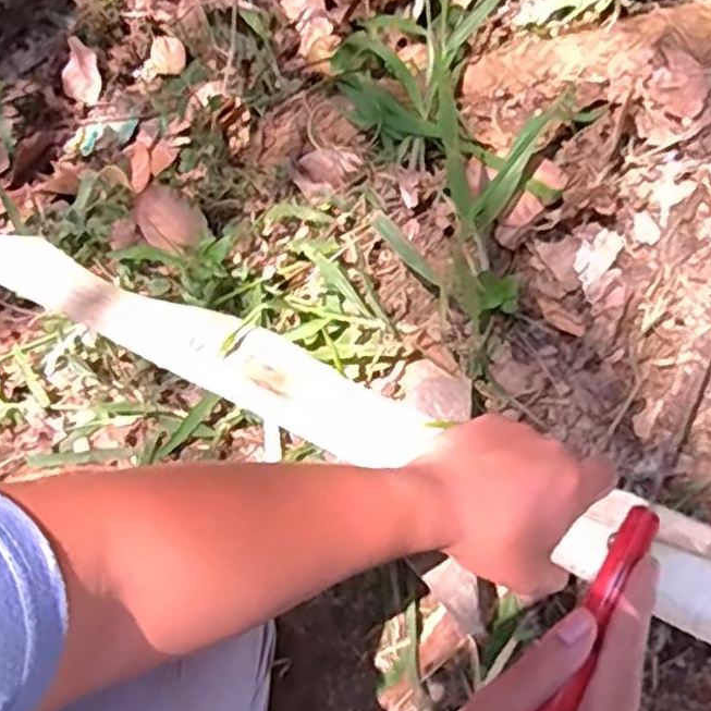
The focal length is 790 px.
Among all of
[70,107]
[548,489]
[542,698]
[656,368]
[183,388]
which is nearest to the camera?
[542,698]

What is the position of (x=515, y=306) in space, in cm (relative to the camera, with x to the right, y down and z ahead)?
(12.3, -3.8, 61.8)

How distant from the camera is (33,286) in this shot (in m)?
0.675

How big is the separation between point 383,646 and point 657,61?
0.525 m

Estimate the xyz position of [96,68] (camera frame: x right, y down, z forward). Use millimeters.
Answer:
(-371, -411, 1106)

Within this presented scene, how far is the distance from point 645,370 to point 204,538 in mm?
389

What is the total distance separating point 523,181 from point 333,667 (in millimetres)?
422

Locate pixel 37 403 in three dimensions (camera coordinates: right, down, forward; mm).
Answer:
(-337, 51, 811)

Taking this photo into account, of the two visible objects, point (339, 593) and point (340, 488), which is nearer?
point (340, 488)

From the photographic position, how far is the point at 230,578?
0.344 meters

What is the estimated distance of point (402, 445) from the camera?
23.85 inches

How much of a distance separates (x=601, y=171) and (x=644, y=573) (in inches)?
13.65

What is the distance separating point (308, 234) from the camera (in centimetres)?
75.6

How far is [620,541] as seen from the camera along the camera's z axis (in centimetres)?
43.8

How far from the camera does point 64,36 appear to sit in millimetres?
1115

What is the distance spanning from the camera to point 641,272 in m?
0.620

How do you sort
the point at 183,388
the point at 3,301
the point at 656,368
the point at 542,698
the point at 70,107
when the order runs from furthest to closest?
1. the point at 70,107
2. the point at 3,301
3. the point at 183,388
4. the point at 656,368
5. the point at 542,698

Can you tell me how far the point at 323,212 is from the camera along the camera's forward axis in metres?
0.748

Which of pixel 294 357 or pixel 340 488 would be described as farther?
pixel 294 357

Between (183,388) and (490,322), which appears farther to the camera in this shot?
(183,388)

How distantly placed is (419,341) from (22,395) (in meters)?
0.451

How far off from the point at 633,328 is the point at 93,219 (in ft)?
1.989

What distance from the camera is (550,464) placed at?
51.5 cm
